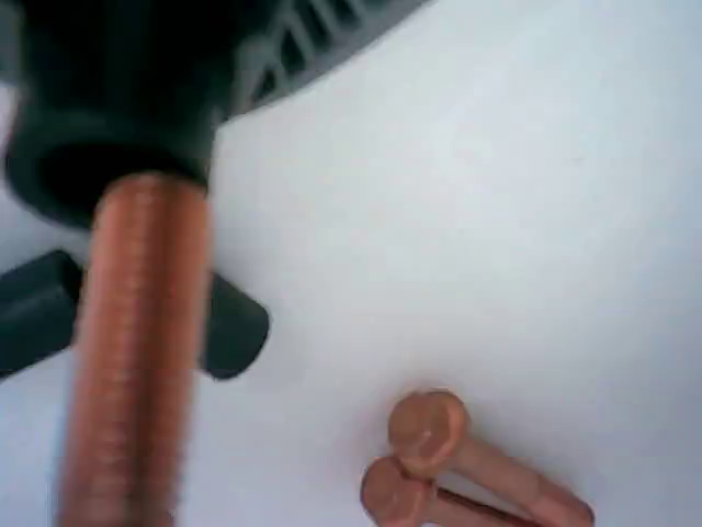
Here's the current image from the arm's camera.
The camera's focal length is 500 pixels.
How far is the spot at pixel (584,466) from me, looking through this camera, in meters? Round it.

0.17 m

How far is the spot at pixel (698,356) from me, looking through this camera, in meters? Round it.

0.18 m

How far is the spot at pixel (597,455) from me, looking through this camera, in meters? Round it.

0.17 m

